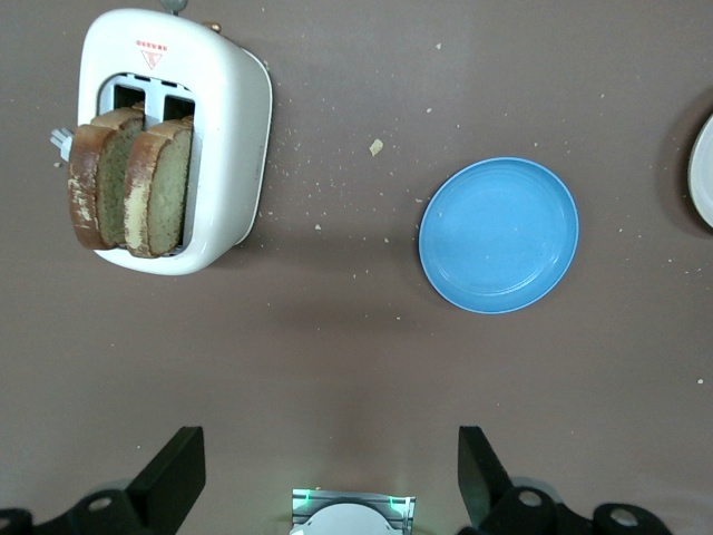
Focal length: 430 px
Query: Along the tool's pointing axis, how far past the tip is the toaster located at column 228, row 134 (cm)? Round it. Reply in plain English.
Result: The toaster located at column 228, row 134 lies ahead of the gripper tips, along the gripper axis, by 22 cm.
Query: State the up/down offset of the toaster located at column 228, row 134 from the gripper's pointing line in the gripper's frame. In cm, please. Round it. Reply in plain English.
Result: According to the wrist camera, the toaster located at column 228, row 134 sits relative to the claw's center line at 16 cm up.
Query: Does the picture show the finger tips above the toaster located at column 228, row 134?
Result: No.
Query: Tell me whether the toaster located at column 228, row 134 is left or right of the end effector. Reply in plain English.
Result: The lateral correction needed for the toaster located at column 228, row 134 is to the left.
